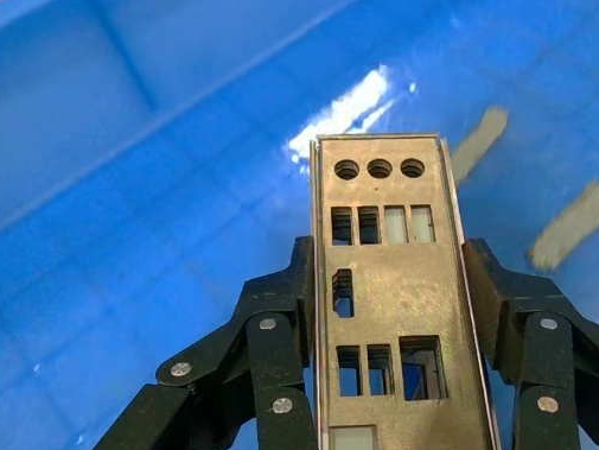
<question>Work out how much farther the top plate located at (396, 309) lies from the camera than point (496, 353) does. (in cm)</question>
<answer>2.2 centimeters.</answer>
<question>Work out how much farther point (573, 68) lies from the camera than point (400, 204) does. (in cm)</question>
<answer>4.9 centimeters.</answer>
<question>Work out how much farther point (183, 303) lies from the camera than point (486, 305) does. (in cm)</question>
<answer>5.5 centimeters.</answer>
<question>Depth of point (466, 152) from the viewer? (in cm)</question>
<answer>20.1 centimeters.</answer>
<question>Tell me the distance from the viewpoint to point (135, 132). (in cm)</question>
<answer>22.6 centimeters.</answer>
